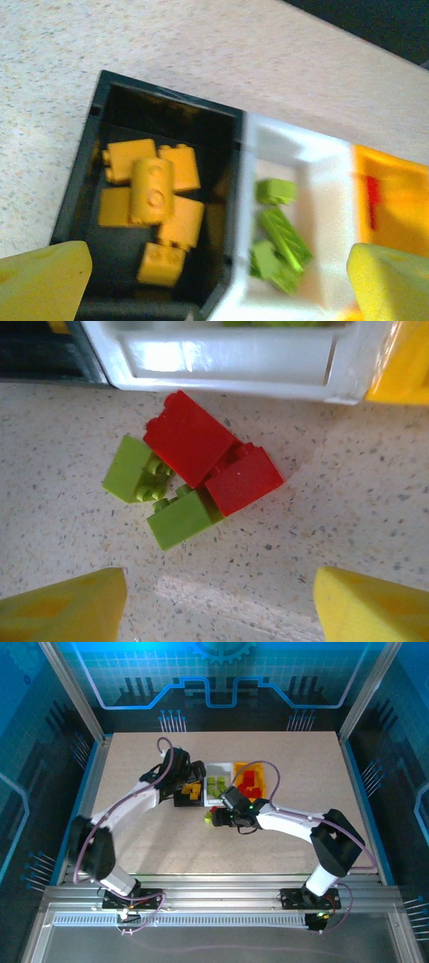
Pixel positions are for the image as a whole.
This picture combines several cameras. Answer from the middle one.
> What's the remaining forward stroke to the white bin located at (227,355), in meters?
0.054m
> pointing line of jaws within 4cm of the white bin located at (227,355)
no
